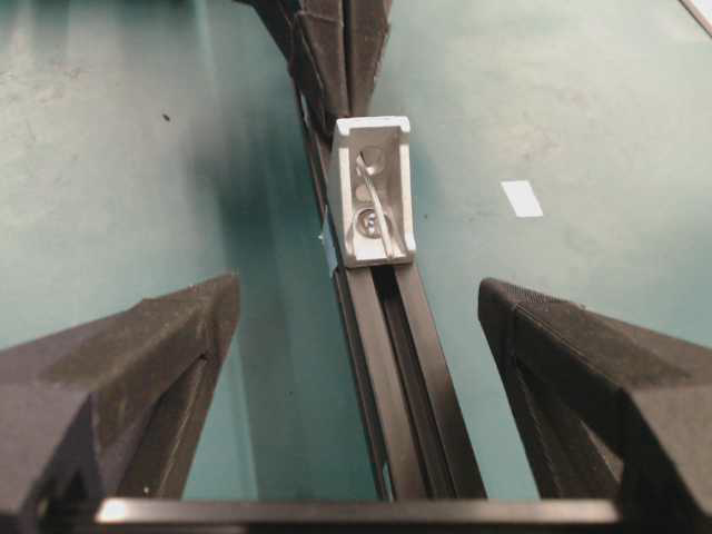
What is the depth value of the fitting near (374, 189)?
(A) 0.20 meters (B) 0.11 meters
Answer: (A) 0.20 meters
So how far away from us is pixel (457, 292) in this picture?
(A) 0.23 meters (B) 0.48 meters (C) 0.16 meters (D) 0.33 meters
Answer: (A) 0.23 meters
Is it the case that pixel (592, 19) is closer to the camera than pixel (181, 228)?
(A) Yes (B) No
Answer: (B) No
